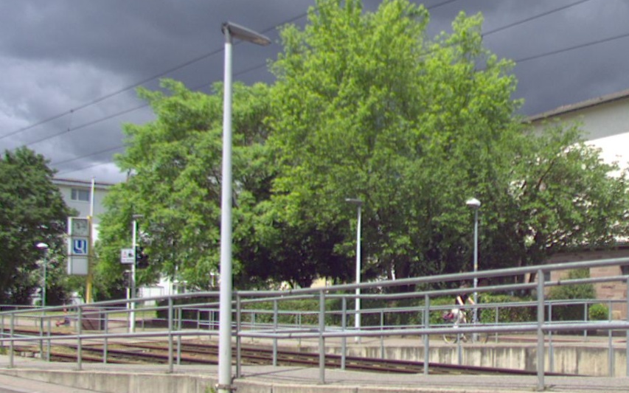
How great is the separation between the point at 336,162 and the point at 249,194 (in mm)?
11396

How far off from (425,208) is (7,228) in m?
39.2

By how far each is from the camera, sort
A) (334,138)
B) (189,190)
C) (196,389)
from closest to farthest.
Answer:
(196,389), (334,138), (189,190)

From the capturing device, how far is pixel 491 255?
85.6ft

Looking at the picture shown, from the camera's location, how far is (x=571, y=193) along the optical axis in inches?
854

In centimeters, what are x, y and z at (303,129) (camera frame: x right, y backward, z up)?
(-32, -2691, 230)

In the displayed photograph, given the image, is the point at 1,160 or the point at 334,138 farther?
the point at 1,160

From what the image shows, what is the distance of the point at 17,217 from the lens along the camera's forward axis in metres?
52.5

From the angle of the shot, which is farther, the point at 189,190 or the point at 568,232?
the point at 189,190

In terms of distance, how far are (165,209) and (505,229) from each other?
13.4m

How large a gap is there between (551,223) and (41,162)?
45.8m

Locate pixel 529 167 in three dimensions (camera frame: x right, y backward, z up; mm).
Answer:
(6650, -22258, 890)

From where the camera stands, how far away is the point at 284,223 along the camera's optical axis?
27.8 metres

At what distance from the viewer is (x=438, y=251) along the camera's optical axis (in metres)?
26.6

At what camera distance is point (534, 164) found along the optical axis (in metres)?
22.2

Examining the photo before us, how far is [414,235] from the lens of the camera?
2613 centimetres

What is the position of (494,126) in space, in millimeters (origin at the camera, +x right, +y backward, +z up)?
(6644, -26803, 2507)

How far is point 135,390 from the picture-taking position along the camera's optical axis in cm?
926

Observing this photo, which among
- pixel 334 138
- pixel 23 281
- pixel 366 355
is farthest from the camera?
pixel 23 281

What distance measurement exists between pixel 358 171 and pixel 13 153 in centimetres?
4109

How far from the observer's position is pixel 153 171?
1314 inches

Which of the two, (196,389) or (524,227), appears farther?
(524,227)

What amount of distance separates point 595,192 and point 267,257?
16.2 metres
